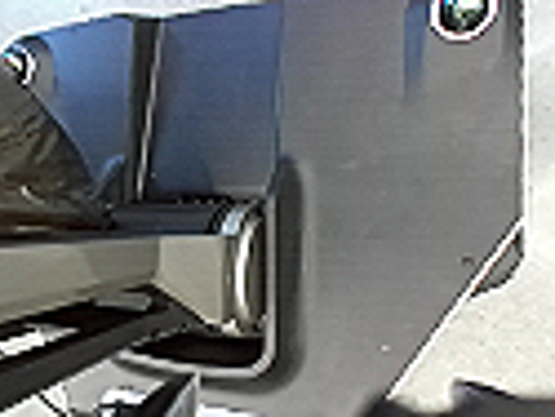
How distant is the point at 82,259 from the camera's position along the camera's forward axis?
0.230 m

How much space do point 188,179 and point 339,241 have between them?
0.203 m

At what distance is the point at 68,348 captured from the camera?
0.218 meters

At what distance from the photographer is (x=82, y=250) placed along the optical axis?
0.759 feet

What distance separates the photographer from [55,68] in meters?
0.545

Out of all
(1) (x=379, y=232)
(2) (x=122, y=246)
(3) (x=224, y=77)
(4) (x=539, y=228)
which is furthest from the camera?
(4) (x=539, y=228)

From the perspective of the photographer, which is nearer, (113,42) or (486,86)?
(486,86)

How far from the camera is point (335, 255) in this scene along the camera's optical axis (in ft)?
1.348

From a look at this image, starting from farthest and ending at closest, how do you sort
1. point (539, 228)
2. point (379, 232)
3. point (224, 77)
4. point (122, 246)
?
point (539, 228)
point (224, 77)
point (379, 232)
point (122, 246)

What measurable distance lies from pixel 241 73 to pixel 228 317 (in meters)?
0.283

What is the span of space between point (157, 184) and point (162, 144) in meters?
0.052

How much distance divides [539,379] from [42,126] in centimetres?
71.3

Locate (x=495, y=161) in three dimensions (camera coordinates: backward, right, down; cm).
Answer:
(-37.6, 20.2, -4.3)

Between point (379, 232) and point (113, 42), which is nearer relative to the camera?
point (379, 232)

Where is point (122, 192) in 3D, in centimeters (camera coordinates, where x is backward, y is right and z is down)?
(-49.7, -19.4, -1.9)

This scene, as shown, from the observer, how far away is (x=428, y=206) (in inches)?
15.43

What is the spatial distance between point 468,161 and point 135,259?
0.309 meters

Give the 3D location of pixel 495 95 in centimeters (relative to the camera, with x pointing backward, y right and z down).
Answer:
(-37.6, 20.1, -10.5)

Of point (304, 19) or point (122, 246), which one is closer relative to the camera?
point (122, 246)

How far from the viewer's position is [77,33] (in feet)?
1.766

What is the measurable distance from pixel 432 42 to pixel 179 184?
1.050ft

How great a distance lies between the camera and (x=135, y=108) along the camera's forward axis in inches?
20.13

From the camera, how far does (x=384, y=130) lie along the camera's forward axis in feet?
1.329
